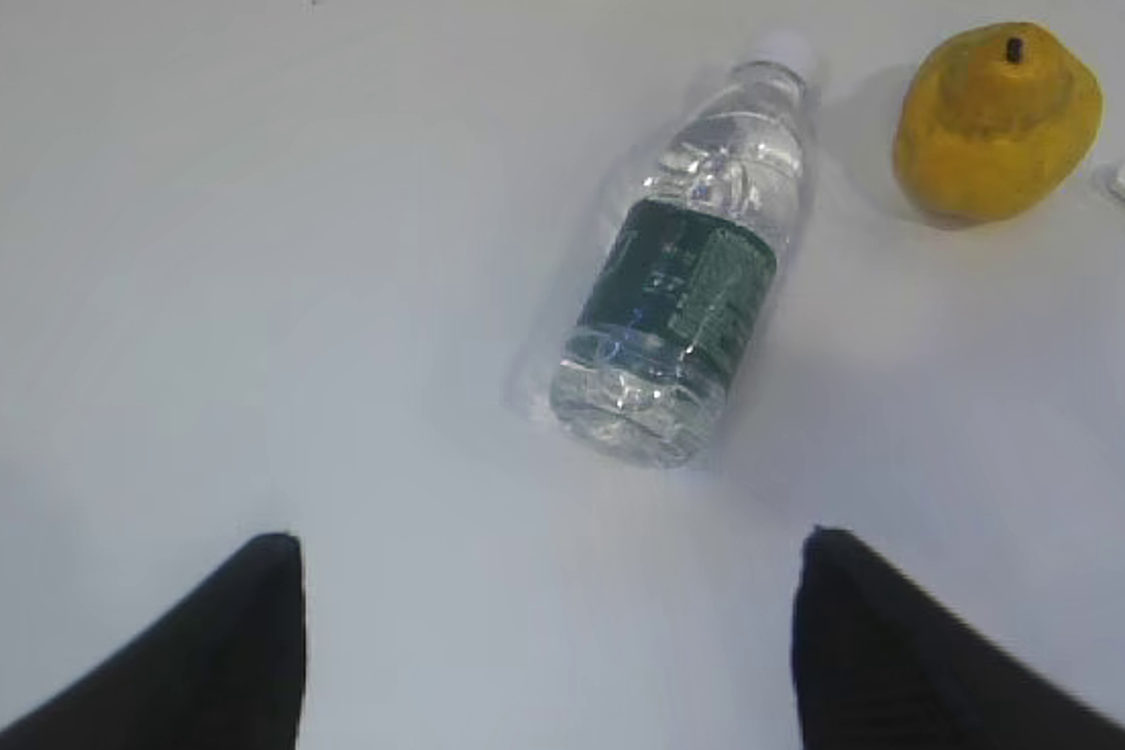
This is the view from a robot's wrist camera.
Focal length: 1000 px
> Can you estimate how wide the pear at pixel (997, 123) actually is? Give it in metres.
0.077m.
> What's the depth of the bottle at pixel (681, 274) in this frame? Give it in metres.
0.344m.
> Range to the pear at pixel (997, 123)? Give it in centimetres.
35.0cm.
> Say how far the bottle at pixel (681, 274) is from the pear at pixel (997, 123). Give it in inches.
4.8in.
